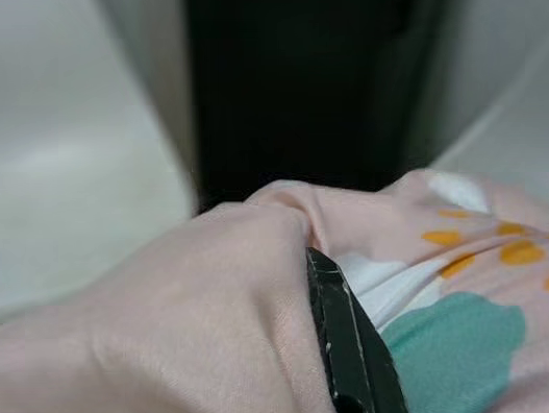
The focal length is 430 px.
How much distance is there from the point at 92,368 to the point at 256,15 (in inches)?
38.63

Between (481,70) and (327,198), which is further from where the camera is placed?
(481,70)

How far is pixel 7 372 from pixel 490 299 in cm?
10.5

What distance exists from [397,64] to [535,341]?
873 mm

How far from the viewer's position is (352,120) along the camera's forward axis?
1.044 m

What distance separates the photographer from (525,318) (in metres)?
0.088

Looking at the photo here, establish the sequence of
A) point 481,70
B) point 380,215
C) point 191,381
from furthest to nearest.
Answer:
point 481,70 → point 380,215 → point 191,381

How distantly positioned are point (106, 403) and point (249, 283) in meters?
0.033

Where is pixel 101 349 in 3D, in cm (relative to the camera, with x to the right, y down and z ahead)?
(-3.1, 2.6, 7.3)

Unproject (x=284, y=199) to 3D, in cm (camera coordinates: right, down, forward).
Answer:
(0.3, -0.2, 13.4)

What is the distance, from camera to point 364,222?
0.138 meters

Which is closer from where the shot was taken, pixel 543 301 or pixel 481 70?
pixel 543 301

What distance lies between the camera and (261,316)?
71 millimetres

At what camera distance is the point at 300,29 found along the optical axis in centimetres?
94.6

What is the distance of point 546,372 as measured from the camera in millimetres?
75

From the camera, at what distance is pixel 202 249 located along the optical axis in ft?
0.283

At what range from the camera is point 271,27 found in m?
0.961

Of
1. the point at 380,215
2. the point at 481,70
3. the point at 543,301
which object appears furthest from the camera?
the point at 481,70

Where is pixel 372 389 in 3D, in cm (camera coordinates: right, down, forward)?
(1.5, 2.8, 6.4)

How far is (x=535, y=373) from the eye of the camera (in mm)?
75

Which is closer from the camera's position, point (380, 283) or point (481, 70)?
point (380, 283)

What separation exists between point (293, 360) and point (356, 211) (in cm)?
8.2

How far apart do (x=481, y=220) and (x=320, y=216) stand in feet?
0.174
